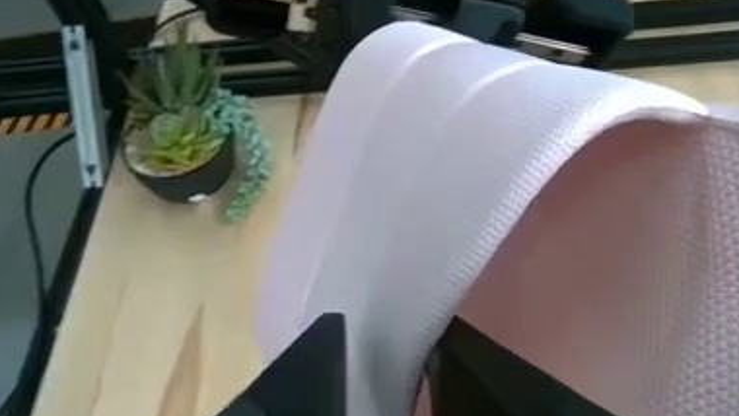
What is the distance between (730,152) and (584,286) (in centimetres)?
4.4

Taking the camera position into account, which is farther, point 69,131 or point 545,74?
point 69,131

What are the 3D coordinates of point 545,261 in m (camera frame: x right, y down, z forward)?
(0.043, 0.013, 0.156)

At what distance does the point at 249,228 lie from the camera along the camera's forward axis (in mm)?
555

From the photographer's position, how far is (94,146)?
60.5cm

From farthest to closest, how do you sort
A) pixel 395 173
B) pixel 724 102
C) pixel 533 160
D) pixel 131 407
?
pixel 724 102, pixel 131 407, pixel 395 173, pixel 533 160

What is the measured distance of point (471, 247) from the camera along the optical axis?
0.327 feet

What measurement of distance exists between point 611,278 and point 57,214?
22.09 inches

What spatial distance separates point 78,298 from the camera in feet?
1.735

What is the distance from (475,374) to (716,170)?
0.270ft

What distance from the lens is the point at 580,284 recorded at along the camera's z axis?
15.5 cm

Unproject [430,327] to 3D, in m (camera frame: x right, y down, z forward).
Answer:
(0.010, 0.019, 0.102)

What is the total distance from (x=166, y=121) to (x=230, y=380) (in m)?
0.225

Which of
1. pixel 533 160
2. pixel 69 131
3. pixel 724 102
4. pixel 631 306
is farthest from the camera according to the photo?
pixel 69 131

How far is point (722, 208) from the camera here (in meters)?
0.133

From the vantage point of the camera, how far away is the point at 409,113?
5.27 inches

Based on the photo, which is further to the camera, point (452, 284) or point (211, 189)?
point (211, 189)

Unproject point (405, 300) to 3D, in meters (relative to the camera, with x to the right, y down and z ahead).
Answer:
(0.006, 0.016, 0.111)

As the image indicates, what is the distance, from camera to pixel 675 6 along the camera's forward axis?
0.647 meters

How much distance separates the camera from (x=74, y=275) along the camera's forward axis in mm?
543

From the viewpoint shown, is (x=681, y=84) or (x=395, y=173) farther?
(x=681, y=84)

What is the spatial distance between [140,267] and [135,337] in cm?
6.9
